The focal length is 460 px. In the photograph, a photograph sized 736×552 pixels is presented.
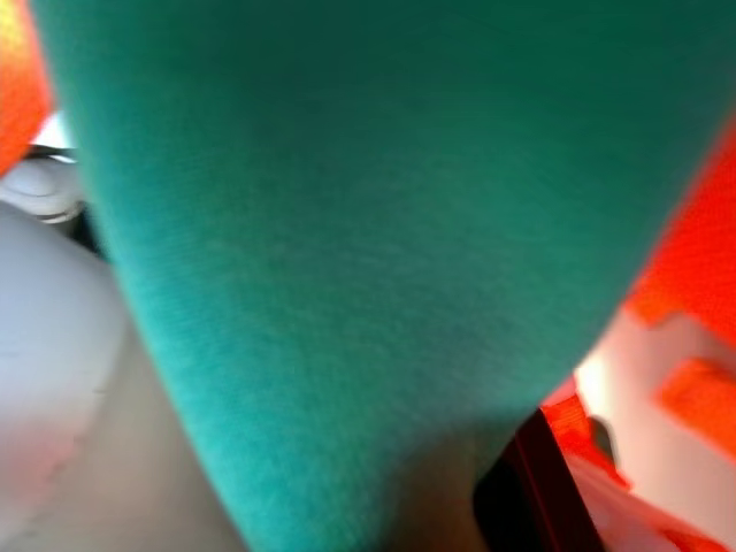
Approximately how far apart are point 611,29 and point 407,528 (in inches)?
2.94

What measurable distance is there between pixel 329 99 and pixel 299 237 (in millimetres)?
19

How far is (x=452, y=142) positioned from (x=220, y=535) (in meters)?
0.062

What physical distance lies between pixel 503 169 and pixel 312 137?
0.026 meters

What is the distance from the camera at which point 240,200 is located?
6.0 cm

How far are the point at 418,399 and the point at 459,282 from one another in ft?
0.054

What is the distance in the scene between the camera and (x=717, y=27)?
0.229ft

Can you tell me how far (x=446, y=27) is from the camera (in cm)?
6.2

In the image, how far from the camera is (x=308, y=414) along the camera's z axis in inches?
2.28

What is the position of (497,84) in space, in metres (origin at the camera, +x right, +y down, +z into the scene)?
(0.019, -0.027, 0.063)

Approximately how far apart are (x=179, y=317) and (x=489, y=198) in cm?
4.4

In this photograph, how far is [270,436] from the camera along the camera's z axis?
5.8 cm

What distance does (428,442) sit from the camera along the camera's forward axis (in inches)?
2.30

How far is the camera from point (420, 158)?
0.199ft

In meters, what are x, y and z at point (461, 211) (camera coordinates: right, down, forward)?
(0.013, -0.009, 0.061)

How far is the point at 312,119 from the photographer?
62mm

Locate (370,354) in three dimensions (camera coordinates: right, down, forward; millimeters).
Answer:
(1, 10, 59)

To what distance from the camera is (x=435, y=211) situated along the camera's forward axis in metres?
0.061
